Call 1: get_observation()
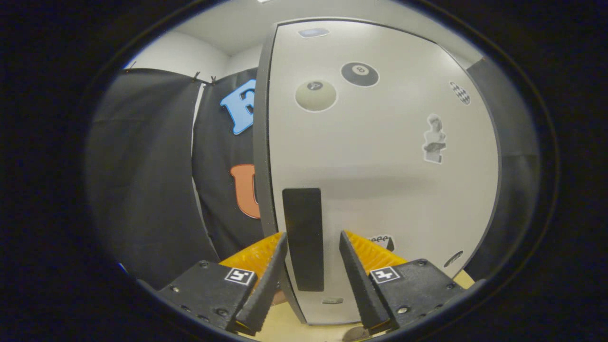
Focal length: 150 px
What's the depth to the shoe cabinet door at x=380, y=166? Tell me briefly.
Somewhere near 0.125m.
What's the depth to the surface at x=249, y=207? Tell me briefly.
The depth is 0.613m.
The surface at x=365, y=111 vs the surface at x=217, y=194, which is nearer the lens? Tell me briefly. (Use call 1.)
It's the surface at x=365, y=111.
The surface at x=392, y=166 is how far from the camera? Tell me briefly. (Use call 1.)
The depth is 0.124m.
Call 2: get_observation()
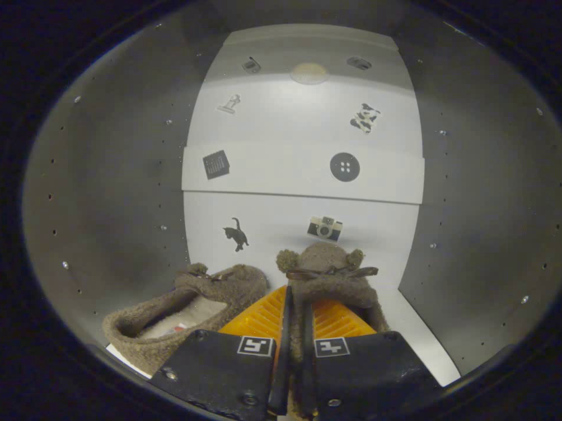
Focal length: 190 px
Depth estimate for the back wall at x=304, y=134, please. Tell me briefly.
Approximately 0.219m.
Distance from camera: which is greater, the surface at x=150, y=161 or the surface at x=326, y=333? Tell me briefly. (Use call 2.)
the surface at x=150, y=161
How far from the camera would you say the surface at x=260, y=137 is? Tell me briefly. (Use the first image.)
It's 0.143m away.
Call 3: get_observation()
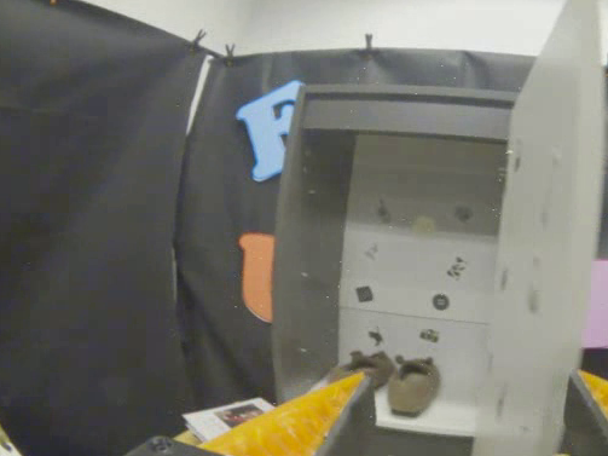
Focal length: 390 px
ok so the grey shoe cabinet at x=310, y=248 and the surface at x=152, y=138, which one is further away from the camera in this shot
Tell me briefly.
The surface at x=152, y=138 sits farther back.
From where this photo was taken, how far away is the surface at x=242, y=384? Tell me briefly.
1.296m, roughly.
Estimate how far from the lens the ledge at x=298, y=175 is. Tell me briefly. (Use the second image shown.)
The depth is 0.228m.
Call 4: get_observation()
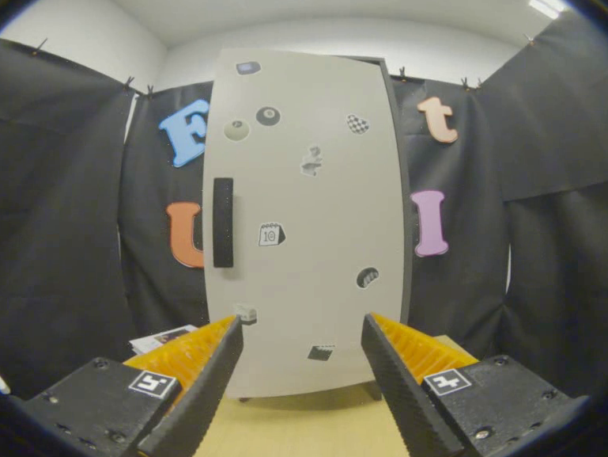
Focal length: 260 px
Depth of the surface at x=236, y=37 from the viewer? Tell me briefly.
1.307m from the camera.
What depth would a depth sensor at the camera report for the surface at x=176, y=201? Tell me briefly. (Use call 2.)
Roughly 0.236m from the viewpoint.
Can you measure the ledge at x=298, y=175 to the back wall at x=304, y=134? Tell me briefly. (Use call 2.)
Approximately 0.062m.
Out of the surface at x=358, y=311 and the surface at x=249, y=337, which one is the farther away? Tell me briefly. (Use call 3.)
That would be the surface at x=249, y=337.
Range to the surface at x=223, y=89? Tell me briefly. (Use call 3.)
It's 1.369m away.
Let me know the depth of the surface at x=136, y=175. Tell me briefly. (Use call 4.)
The depth is 0.988m.
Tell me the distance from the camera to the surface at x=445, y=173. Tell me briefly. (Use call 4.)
The surface at x=445, y=173 sits about 0.956m away.
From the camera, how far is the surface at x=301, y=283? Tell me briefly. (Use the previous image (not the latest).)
0.723m or so.
